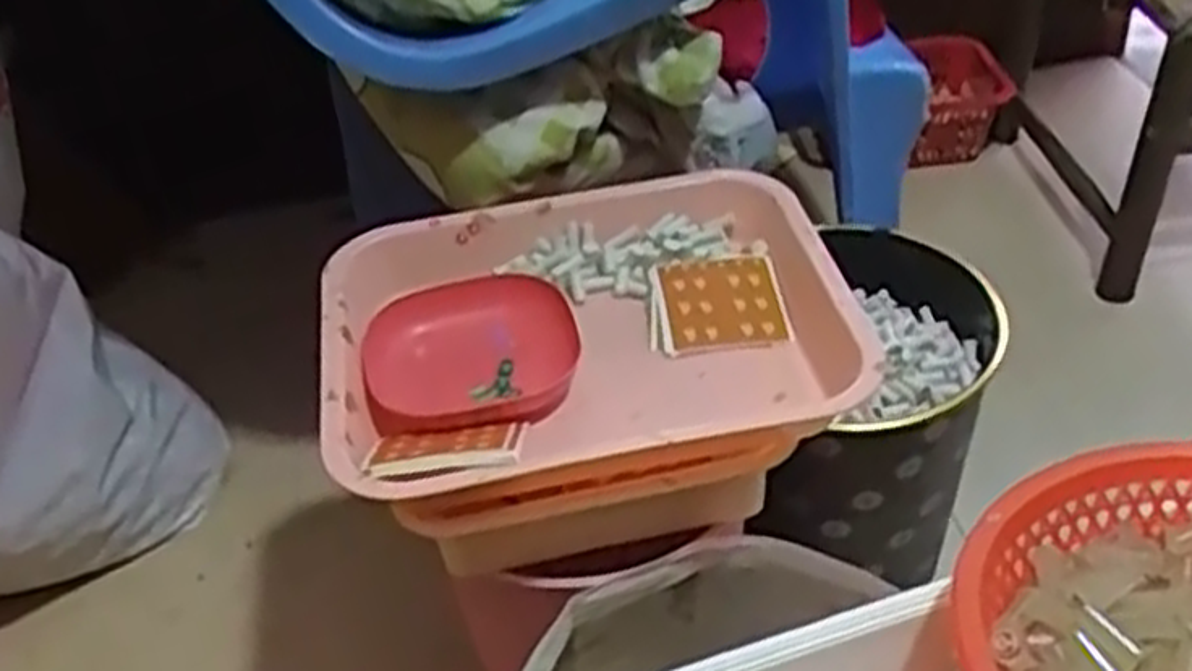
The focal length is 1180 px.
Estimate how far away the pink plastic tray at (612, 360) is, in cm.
77.0
